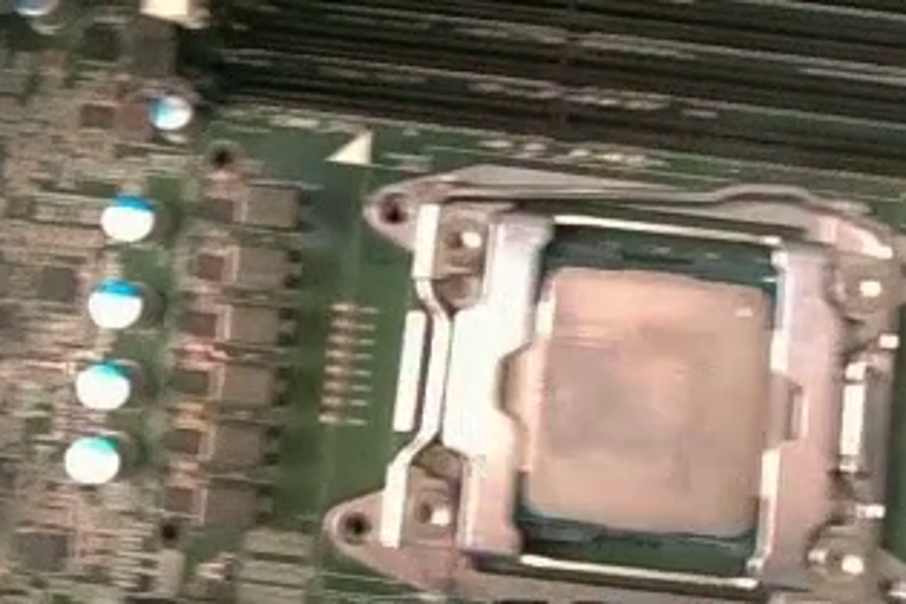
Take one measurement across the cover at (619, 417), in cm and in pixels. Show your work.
Physical span ~ 8.5 cm
Edges: (391, 399), (887, 439)
Span in the image = sqrt((887 - 391)**2 + (439 - 399)**2) = 498 px
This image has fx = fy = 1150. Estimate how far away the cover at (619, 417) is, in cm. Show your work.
Distance = focal length * physical span / span in the image = 1150 * 8.5 / 498 = 19.6 cm
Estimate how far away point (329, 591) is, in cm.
19.6
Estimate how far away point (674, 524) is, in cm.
19.1
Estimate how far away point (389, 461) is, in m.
0.198
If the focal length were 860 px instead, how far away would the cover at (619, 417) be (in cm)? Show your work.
Distance = focal length * physical span / span in the image = 860 * 8.5 / 498 = 14.7 cm
